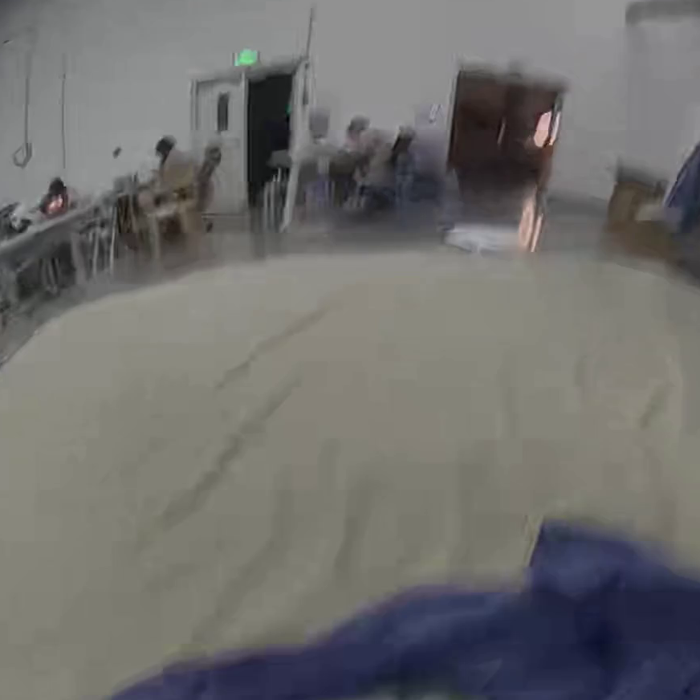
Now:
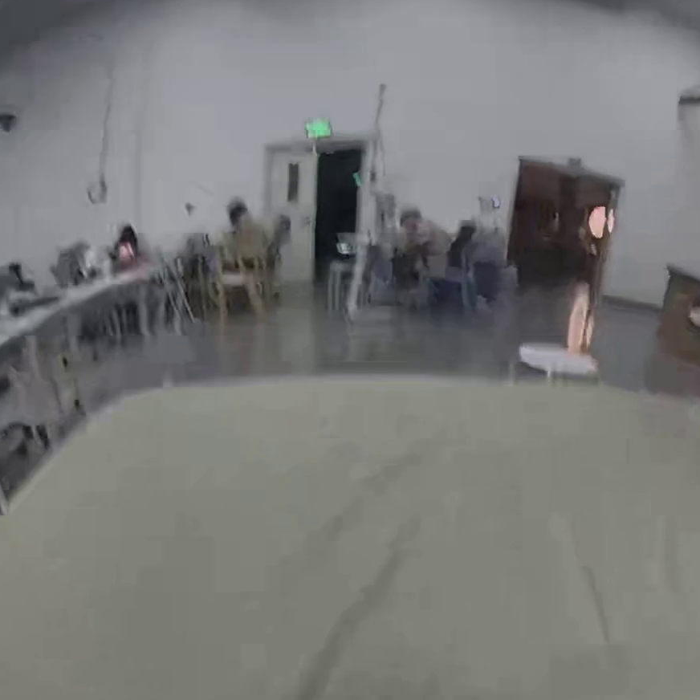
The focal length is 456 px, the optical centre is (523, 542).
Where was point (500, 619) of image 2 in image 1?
[404, 414]
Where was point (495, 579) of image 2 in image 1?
[403, 386]
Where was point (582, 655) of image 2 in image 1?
[485, 438]
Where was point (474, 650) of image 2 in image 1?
[376, 438]
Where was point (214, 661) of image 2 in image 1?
[135, 480]
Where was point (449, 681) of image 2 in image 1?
[349, 462]
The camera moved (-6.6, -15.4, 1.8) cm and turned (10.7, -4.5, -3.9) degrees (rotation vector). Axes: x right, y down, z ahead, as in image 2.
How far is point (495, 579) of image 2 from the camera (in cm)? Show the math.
In image 1: (403, 386)
Lens distortion: too large to triangulate
Depth ≈ 59.3 cm
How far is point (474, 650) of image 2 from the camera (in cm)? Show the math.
In image 1: (376, 438)
Lens distortion: too large to triangulate
Depth ≈ 49.8 cm
